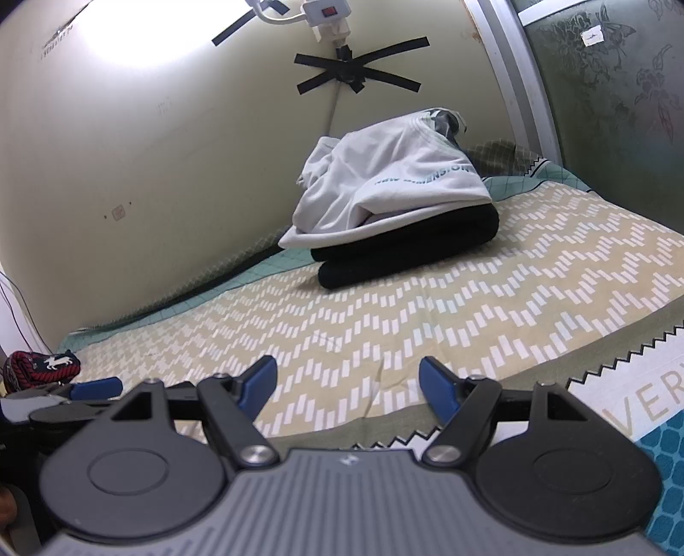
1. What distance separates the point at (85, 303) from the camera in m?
about 0.562 m
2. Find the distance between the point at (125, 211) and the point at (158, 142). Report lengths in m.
about 0.153 m
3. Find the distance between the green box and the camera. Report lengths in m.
no green box in this image
